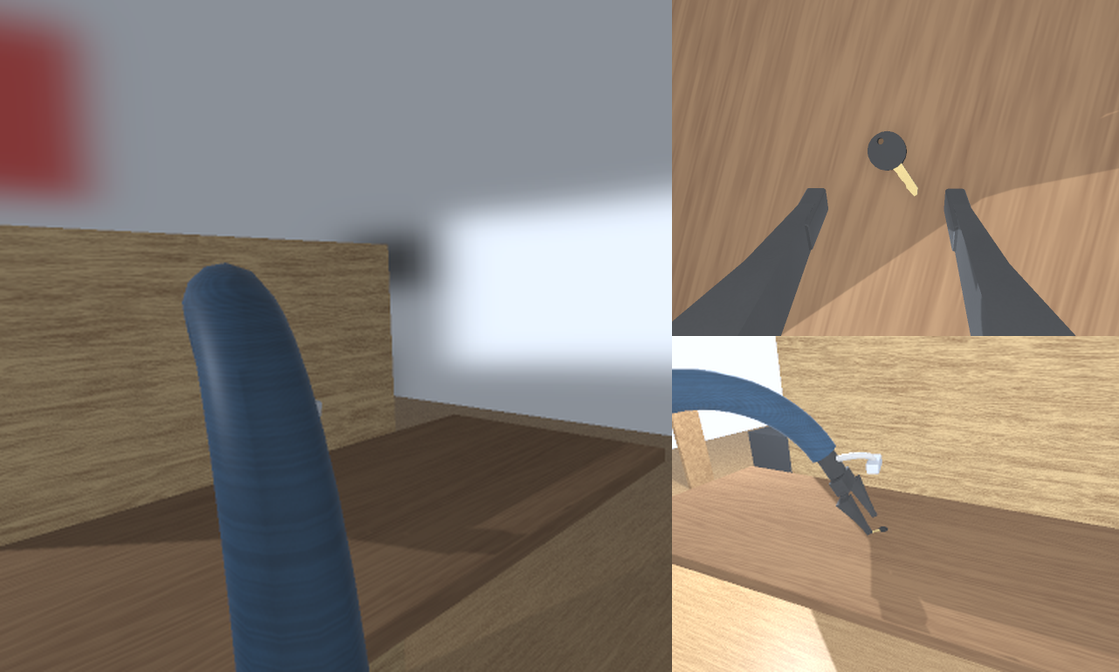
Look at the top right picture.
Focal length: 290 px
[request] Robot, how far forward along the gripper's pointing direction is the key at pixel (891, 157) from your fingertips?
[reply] Roughly 2.1 cm ahead of the tips.
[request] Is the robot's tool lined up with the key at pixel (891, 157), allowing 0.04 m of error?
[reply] Yes.
